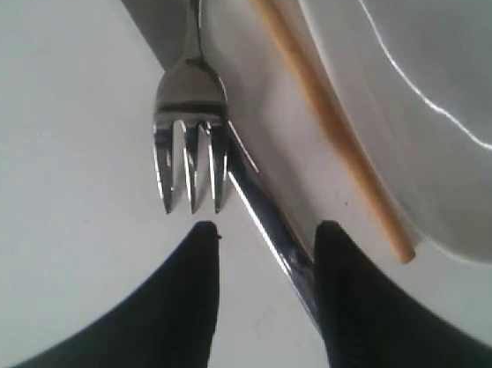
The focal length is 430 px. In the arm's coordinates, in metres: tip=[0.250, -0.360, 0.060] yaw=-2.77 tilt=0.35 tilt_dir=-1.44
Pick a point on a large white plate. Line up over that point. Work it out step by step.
Large white plate: pixel (439, 69)
Spot straight below the gripper: (258, 228)
Error right in the image ~ 0.064 m
Error up in the image ~ 0.056 m
Image right, in the arm's axes = (cos(yaw), sin(yaw)) = (cos(-2.77), sin(-2.77)) = (-0.932, -0.363)
Image up, in the arm's axes = (-sin(yaw), cos(yaw)) = (0.363, -0.932)
Move = error right * image right + error up * image up = 0.064 * (-0.932, -0.363) + 0.056 * (0.363, -0.932) = (-0.039, -0.075) m
Target = tip + move = (0.250, -0.360) + (-0.039, -0.075) = (0.211, -0.435) m
Length of the move = sqrt((-0.039)**2 + (-0.075)**2) = 0.085 m
Lined up to begin with (within 0.02 m)? 0.085 >= 0.02, so no
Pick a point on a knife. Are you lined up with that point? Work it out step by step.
Knife: pixel (261, 196)
Spot straight below the gripper: (258, 228)
Error right in the image ~ 0.001 m
Error up in the image ~ 0.011 m
Image right, in the arm's axes = (cos(yaw), sin(yaw)) = (cos(-2.77), sin(-2.77)) = (-0.932, -0.363)
Image up, in the arm's axes = (-sin(yaw), cos(yaw)) = (0.363, -0.932)
Move = error right * image right + error up * image up = 0.001 * (-0.932, -0.363) + 0.011 * (0.363, -0.932) = (0.003, -0.011) m
Target = tip + move = (0.250, -0.360) + (0.003, -0.011) = (0.253, -0.371) m
Length of the move = sqrt(0.003**2 + (-0.011)**2) = 0.011 m
Lined up (within 0.02 m)? 0.011 < 0.02, so yes
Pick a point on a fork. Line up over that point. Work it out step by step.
Fork: pixel (190, 114)
Spot straight below the gripper: (258, 228)
Error right in the image ~ -0.022 m
Error up in the image ~ 0.039 m
Image right, in the arm's axes = (cos(yaw), sin(yaw)) = (cos(-2.77), sin(-2.77)) = (-0.932, -0.363)
Image up, in the arm's axes = (-sin(yaw), cos(yaw)) = (0.363, -0.932)
Move = error right * image right + error up * image up = -0.022 * (-0.932, -0.363) + 0.039 * (0.363, -0.932) = (0.035, -0.028) m
Target = tip + move = (0.250, -0.360) + (0.035, -0.028) = (0.285, -0.388) m
Length of the move = sqrt(0.035**2 + (-0.028)**2) = 0.045 m
Lined up to begin with (within 0.02 m)? 0.045 >= 0.02, so no
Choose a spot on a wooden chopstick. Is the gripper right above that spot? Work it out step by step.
Wooden chopstick: pixel (320, 99)
Spot straight below the gripper: (258, 228)
Error right in the image ~ 0.022 m
Error up in the image ~ 0.044 m
Image right, in the arm's axes = (cos(yaw), sin(yaw)) = (cos(-2.77), sin(-2.77)) = (-0.932, -0.363)
Image up, in the arm's axes = (-sin(yaw), cos(yaw)) = (0.363, -0.932)
Move = error right * image right + error up * image up = 0.022 * (-0.932, -0.363) + 0.044 * (0.363, -0.932) = (-0.005, -0.049) m
Target = tip + move = (0.250, -0.360) + (-0.005, -0.049) = (0.245, -0.409) m
Length of the move = sqrt((-0.005)**2 + (-0.049)**2) = 0.049 m
Lined up (within 0.02 m)? 0.049 >= 0.02, so no
